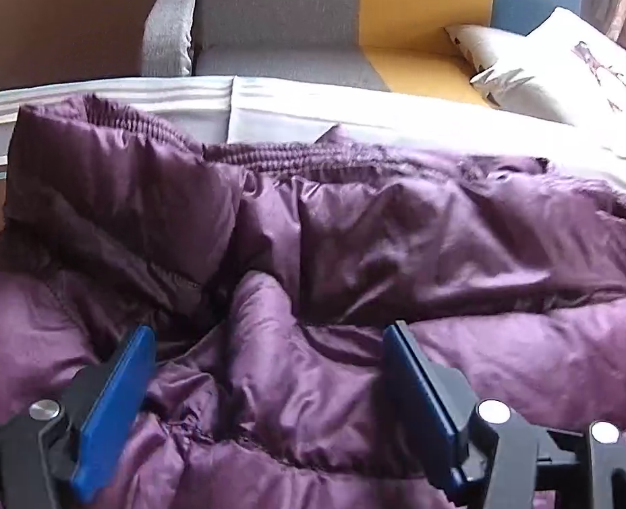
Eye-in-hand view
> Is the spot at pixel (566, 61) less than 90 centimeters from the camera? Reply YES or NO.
YES.
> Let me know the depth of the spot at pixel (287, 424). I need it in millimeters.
Around 104 millimeters.
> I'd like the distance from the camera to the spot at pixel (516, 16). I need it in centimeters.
I'd estimate 92.1 centimeters.
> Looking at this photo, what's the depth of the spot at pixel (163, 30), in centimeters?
It's 49.2 centimeters away.
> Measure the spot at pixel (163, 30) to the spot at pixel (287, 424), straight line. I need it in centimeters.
I'd say 56.3 centimeters.
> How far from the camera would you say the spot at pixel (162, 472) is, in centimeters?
I'd say 9.3 centimeters.
